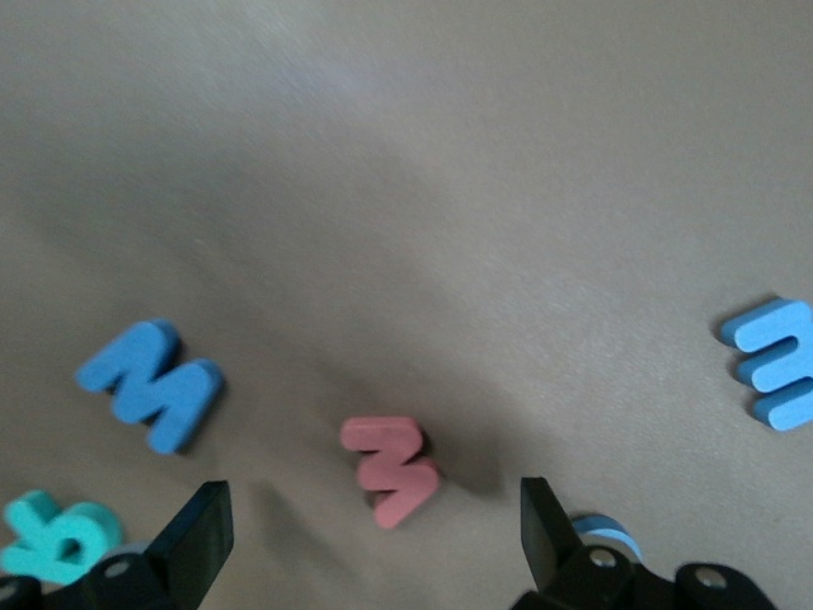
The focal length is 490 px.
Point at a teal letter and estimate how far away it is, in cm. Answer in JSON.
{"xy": [57, 534], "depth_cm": 15.9}
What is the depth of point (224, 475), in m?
0.164
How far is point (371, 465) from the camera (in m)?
0.155
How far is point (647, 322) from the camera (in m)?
0.155
